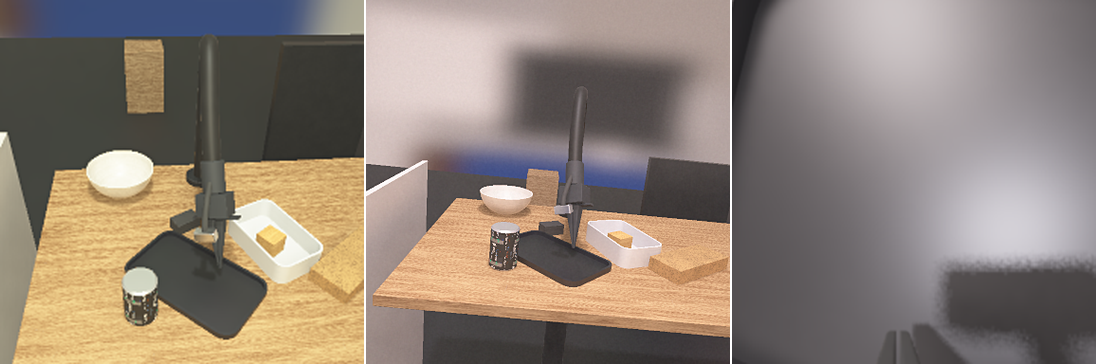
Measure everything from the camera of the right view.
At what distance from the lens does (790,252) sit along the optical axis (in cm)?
14.2

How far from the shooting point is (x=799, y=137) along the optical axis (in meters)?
0.153

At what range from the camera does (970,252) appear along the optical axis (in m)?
0.123

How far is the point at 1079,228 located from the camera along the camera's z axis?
116 mm

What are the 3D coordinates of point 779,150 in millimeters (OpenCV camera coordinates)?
(-59, -12, 154)

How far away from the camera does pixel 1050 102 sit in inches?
5.05

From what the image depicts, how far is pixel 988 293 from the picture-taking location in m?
0.118

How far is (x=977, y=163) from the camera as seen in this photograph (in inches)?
5.12

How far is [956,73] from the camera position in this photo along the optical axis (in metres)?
0.140

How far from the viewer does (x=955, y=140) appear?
0.441 feet
